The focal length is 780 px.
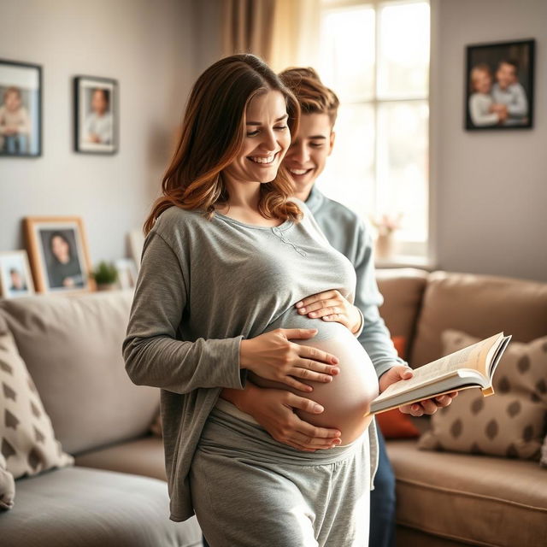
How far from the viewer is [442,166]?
12.9 feet

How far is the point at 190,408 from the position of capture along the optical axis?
142cm

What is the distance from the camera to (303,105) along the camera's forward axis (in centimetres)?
178

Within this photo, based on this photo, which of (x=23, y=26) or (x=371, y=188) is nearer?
(x=23, y=26)

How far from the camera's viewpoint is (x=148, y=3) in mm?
4355

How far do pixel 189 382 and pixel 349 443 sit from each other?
334mm

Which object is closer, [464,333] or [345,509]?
[345,509]

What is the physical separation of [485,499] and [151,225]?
1.46 meters

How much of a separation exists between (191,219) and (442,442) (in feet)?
5.46

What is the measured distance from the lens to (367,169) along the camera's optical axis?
171 inches

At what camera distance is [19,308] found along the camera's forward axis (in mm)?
2576

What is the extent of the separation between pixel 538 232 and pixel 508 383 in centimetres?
117

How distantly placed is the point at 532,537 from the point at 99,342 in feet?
4.97

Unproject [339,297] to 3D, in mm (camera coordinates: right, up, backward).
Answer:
(128, -45, -1516)

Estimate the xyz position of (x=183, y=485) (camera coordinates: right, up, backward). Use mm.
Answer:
(-161, -378, -1400)

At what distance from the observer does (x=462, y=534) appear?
2416 millimetres

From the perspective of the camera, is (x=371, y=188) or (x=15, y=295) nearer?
(x=15, y=295)

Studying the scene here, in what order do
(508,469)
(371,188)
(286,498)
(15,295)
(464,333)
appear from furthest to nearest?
(371,188) → (15,295) → (464,333) → (508,469) → (286,498)

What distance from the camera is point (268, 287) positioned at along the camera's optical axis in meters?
1.36

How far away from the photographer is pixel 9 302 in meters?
2.59

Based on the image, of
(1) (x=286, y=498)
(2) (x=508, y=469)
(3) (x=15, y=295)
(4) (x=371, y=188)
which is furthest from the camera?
(4) (x=371, y=188)

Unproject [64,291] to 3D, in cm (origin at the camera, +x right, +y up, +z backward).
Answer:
(-103, -9, -387)

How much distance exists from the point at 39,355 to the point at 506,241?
228cm
